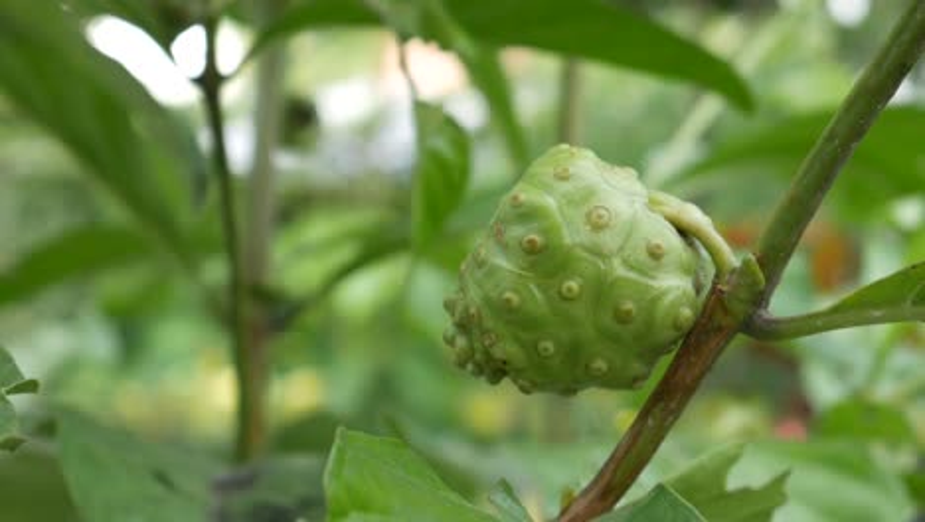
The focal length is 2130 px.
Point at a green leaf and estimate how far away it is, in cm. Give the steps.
Position in the image: (437, 171)
Edges: (429, 242), (441, 111)
Size in the image = sqrt((441 - 429)**2 + (242 - 111)**2) = 132 px
True size ~ 3.9 cm
Depth = focal length * true size / size in the image = 2130 * 3.9 / 132 = 62.9 cm
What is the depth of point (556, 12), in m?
0.696
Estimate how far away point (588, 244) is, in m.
0.533
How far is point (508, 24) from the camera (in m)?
0.708
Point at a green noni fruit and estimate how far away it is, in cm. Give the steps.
Position in the image: (580, 279)
Edges: (453, 356), (694, 208)
Size in the image = sqrt((694 - 453)**2 + (356 - 208)**2) = 283 px
True size ~ 7.1 cm
Depth = focal length * true size / size in the image = 2130 * 7.1 / 283 = 53.4 cm
